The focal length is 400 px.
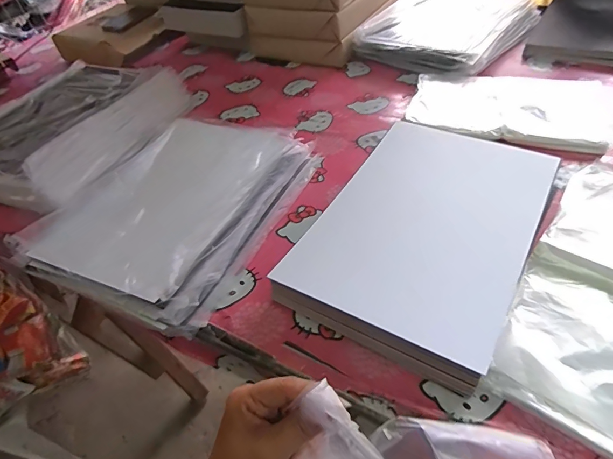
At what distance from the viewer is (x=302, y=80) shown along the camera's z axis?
0.968 meters

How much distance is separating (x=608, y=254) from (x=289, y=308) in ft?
1.355

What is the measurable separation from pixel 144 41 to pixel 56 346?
0.897m

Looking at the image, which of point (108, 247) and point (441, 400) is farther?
point (108, 247)

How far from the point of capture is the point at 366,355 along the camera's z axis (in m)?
0.463

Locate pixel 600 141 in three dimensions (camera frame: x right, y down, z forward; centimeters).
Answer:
(48.2, -14.5, 66.2)

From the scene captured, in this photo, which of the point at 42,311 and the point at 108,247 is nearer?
the point at 108,247

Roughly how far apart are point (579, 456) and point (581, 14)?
113.5 cm

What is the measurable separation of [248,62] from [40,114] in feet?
1.703

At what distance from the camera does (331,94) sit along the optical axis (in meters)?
0.900

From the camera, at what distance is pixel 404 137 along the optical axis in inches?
24.74

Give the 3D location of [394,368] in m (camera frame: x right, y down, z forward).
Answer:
(0.097, 0.155, 0.448)

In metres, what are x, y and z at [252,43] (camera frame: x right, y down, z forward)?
(-0.146, -0.499, 1.088)

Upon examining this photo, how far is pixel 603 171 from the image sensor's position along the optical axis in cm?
61.7

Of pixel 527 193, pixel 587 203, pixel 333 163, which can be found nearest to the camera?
pixel 527 193

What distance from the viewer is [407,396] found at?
42.4 cm

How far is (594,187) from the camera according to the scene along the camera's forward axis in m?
0.602

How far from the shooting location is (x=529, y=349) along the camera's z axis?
428 millimetres

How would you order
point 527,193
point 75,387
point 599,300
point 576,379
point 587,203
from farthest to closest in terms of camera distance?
point 75,387, point 587,203, point 527,193, point 599,300, point 576,379

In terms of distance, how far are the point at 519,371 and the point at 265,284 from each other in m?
0.314

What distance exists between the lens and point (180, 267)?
1.740 ft

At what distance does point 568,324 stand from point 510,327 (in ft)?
0.212

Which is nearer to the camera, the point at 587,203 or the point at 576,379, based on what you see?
the point at 576,379
